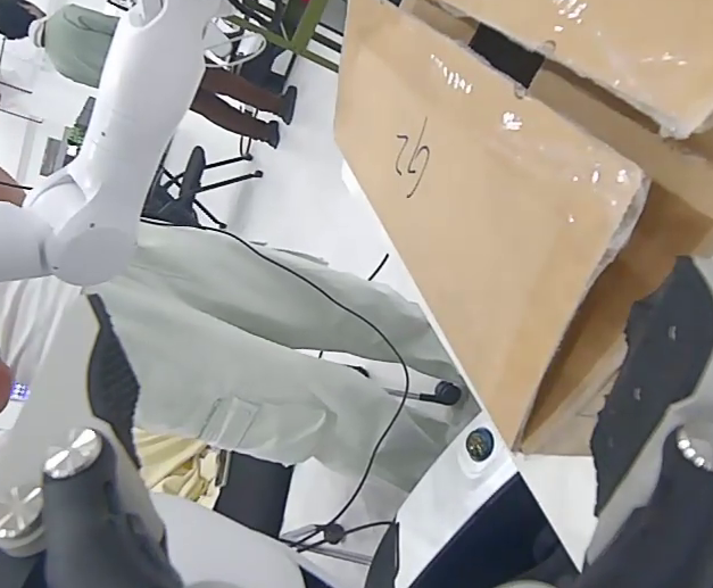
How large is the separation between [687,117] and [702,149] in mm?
36

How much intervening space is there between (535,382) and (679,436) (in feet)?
0.38

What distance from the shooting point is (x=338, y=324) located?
103.7cm

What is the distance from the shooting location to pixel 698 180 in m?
0.15

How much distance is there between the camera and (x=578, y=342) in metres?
0.19

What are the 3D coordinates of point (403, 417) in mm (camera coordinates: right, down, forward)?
(80, 230, 1012)

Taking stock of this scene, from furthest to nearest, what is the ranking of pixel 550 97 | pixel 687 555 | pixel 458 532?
1. pixel 458 532
2. pixel 550 97
3. pixel 687 555

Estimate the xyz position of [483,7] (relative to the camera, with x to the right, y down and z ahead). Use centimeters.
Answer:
(5.3, -12.2, 22.0)

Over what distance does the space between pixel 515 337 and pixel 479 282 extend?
3.3cm

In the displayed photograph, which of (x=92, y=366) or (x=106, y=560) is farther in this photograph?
(x=92, y=366)

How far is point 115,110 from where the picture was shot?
0.52 metres

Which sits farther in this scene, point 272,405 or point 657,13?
point 272,405

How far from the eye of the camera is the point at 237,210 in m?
3.43

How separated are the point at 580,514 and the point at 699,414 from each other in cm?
32.9

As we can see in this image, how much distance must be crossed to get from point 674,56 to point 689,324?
9.2cm

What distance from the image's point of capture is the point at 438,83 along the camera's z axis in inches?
9.78

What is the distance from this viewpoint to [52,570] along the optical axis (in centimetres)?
6.9

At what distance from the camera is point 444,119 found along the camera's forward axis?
0.804 feet

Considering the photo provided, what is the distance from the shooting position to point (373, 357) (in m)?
1.10

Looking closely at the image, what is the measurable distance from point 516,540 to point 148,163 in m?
0.68

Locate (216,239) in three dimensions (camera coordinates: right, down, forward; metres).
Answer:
(-0.247, -0.094, 0.951)

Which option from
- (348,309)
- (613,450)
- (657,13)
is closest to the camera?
(613,450)

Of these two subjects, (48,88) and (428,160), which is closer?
(428,160)
